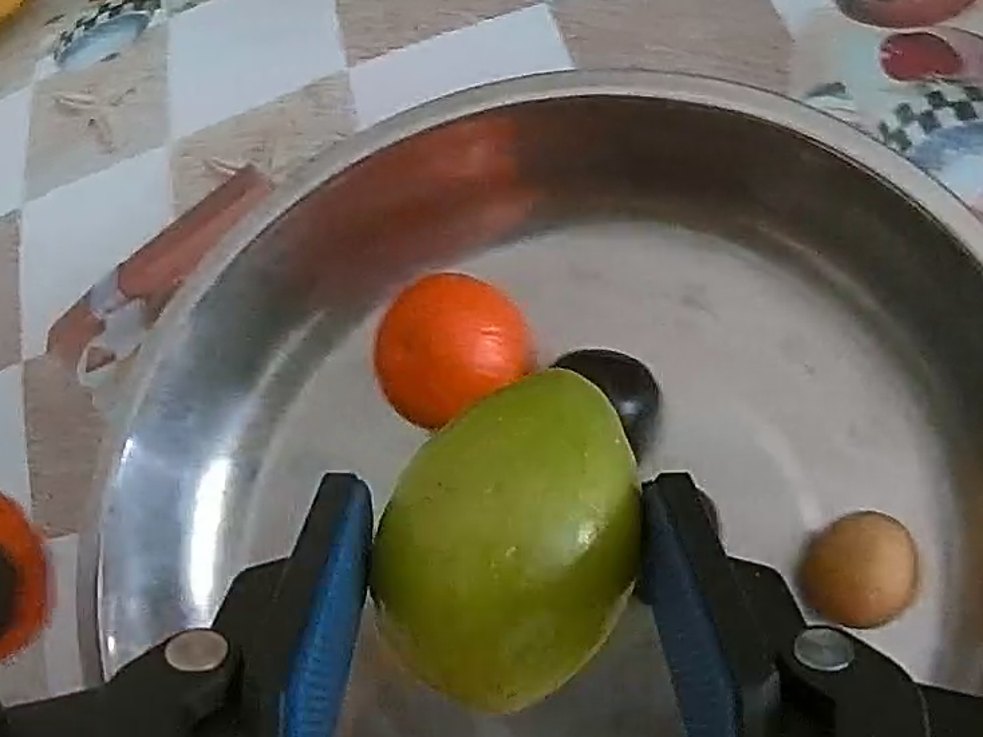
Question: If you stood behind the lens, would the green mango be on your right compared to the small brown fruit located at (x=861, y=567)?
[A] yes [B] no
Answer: [B]

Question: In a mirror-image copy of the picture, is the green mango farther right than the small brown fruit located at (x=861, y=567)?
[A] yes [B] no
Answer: [A]

